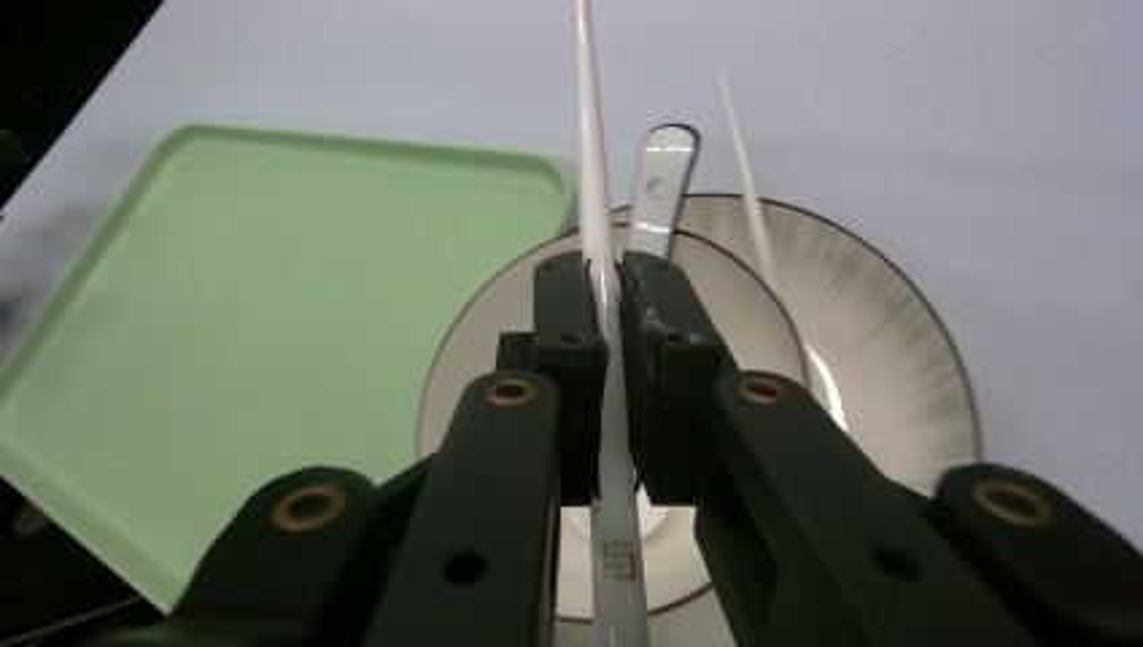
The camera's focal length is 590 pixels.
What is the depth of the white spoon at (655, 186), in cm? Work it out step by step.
True size ≈ 1.5 cm
Opposite edges: (637, 182), (684, 194)
Size in the image = sqrt((684 - 637)^2 + (194 - 182)^2) = 49 px
Distance from the camera = focal length * true size / size in the image = 590 * 1.5 / 49 = 18.1 cm
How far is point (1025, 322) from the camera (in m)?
0.20
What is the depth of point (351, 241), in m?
0.34
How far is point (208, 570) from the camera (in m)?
0.05
